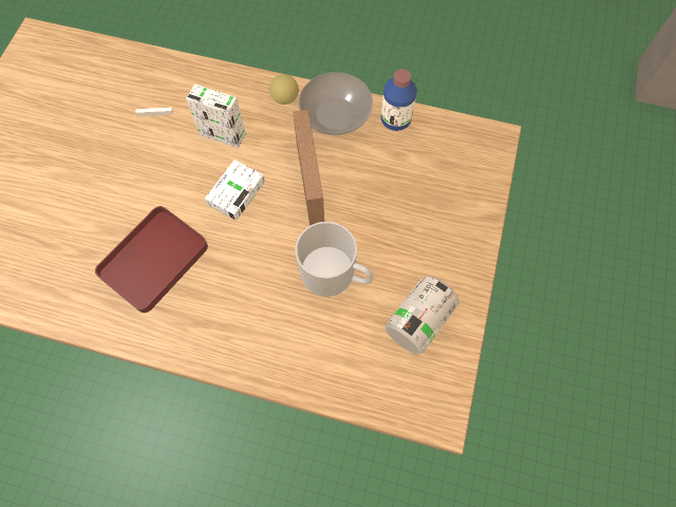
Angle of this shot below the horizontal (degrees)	67
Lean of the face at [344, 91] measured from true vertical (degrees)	53
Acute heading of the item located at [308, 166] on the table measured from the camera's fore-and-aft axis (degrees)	9
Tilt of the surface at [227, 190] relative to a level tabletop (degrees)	0
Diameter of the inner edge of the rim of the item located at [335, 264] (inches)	3.6
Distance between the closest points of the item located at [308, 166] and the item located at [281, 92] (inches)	3.1
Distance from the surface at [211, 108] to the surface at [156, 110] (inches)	7.0
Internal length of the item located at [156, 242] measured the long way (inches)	6.3
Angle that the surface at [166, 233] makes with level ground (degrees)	0
